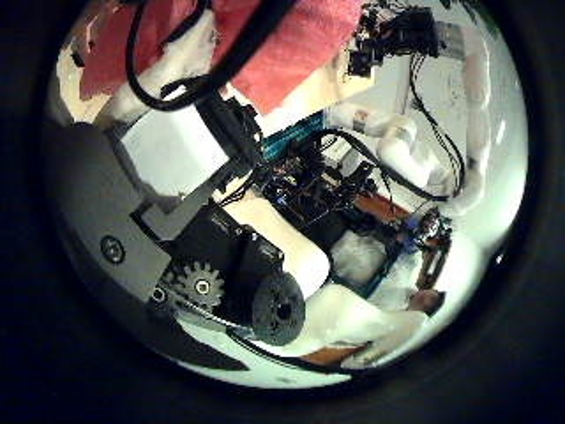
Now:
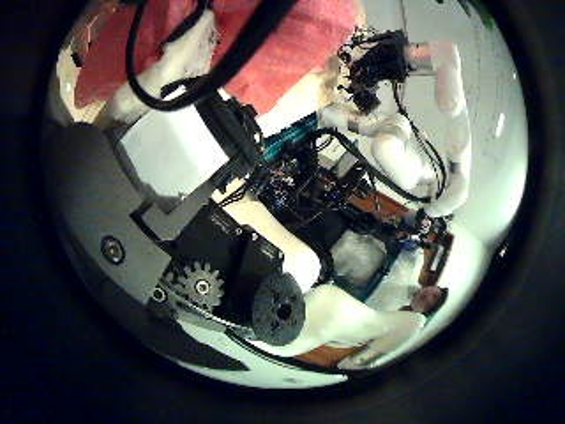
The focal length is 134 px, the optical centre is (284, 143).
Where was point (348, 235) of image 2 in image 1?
[349, 236]
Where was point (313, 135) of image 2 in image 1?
[317, 134]
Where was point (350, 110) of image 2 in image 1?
[356, 110]
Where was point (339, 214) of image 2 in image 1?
[340, 215]
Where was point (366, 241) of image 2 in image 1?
[366, 242]
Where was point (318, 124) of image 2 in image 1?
[323, 123]
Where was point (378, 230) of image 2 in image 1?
[379, 232]
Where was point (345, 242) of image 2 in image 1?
[345, 243]
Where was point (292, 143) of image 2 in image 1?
[295, 142]
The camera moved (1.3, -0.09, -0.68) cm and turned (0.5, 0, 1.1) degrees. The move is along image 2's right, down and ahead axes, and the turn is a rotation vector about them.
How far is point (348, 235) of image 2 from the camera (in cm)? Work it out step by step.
In image 1: (349, 236)
Lens distortion: too large to triangulate
Depth ≈ 51.7 cm
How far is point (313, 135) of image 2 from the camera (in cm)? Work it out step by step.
In image 1: (317, 134)
Lens distortion: small
Without the rotation = (317, 134) rotated by (-0.5, 0, -1.1) degrees = (317, 135)
Disparity in x = 317 - 313 = 4 px, too small to triangulate
Depth ≈ 51.7 cm
